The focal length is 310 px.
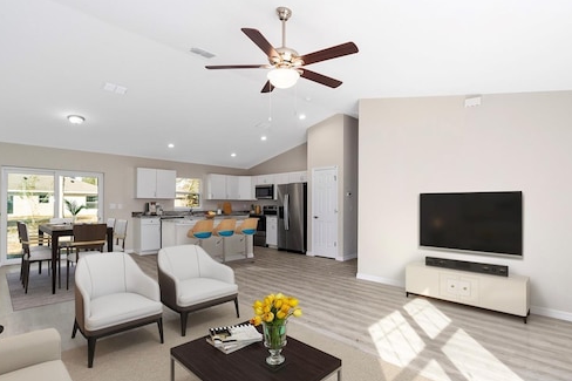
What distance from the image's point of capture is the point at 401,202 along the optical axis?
4607mm

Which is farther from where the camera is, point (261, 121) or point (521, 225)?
point (261, 121)

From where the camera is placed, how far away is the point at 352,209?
7.04m

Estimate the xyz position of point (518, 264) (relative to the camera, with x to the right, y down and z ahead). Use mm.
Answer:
(2814, 900, 3669)

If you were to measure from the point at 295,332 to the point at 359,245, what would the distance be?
2.39 metres

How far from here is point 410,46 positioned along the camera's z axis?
332 cm

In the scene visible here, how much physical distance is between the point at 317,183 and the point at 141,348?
5195 millimetres

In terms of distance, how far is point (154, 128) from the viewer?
249 inches

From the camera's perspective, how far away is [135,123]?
602 centimetres

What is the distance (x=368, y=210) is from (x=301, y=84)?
2269 mm

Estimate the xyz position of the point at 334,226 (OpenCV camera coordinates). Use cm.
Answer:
(110, 83, 688)

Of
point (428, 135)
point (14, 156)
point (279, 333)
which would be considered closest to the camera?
point (279, 333)

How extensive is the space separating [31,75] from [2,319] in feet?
10.3

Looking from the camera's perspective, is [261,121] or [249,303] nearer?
[249,303]

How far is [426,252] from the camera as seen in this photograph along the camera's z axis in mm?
4365

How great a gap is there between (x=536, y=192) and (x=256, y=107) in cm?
461

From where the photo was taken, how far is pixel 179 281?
10.5ft

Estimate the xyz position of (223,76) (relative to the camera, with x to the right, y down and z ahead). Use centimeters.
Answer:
(-98, -177, 495)

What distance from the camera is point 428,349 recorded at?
266 centimetres

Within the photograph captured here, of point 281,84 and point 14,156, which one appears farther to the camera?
point 14,156

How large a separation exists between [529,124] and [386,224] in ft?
7.02

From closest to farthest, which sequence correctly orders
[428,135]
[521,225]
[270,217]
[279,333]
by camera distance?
[279,333] < [521,225] < [428,135] < [270,217]

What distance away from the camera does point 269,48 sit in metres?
2.51
